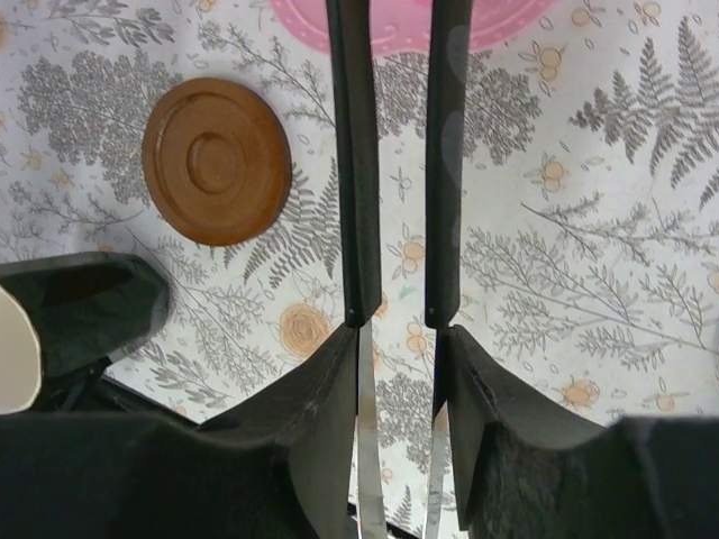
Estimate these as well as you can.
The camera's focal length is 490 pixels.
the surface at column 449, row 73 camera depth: 10 cm.
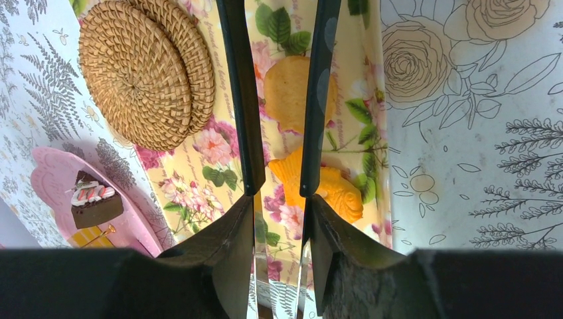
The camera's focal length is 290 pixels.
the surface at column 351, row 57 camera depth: 14 cm.
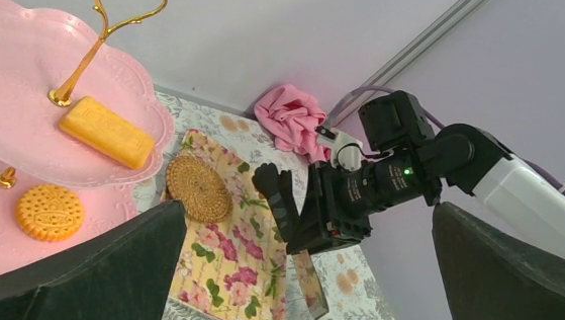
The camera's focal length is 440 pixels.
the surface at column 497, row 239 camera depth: 10 cm.
